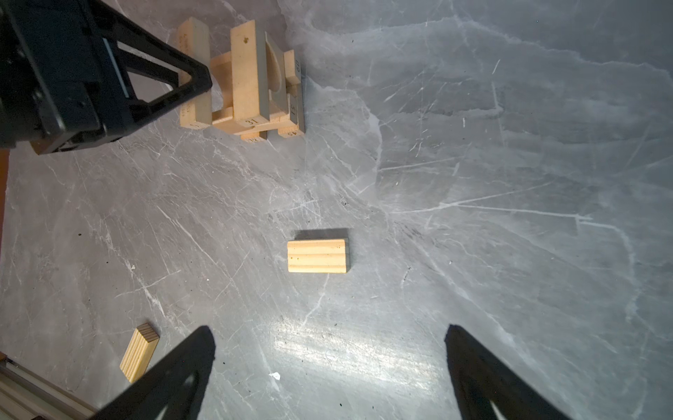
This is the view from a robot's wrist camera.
> How long is the block @ (x=319, y=256) physically? Answer in a sentence.
The estimated length of the block @ (x=319, y=256) is 0.061 meters.
> I'd like the distance from the camera to the block @ (x=319, y=256). Answer in a sentence.
From the viewpoint of this photo, the block @ (x=319, y=256) is 0.223 meters away.
